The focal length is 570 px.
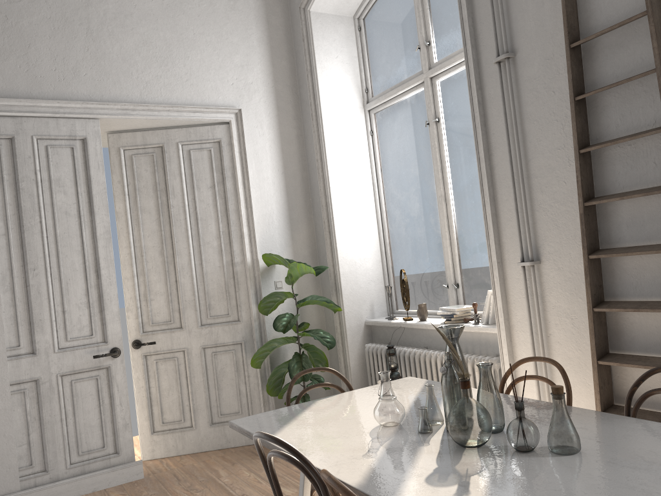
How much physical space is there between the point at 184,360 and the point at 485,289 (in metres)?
2.59

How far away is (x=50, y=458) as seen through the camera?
415cm

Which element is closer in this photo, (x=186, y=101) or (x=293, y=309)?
(x=186, y=101)

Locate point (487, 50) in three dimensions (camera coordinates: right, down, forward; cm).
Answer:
(92, -118, 335)

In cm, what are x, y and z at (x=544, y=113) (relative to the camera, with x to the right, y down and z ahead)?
(114, -74, 304)

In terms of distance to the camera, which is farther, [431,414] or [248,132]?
[248,132]

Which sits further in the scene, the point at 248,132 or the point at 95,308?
the point at 248,132

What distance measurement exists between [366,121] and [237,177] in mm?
1302

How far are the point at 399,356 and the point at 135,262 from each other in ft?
7.79

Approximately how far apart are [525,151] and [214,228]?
9.19 ft

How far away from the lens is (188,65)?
4.87 metres

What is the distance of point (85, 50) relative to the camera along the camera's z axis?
446 centimetres

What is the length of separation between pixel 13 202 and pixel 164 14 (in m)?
1.97

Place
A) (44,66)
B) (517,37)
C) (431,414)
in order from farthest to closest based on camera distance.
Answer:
(44,66) > (517,37) > (431,414)

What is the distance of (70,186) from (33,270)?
0.69 meters

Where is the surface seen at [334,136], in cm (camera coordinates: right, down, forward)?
(4, -104, 511)

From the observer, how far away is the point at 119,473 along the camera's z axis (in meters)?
4.33

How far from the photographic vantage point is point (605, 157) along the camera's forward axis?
277 cm

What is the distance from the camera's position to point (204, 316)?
195 inches

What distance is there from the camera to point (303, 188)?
17.5 feet

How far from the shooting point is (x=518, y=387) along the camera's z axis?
3.37 meters

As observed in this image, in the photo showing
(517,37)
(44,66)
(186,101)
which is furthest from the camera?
(186,101)

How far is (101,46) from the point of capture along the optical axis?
4.52 meters
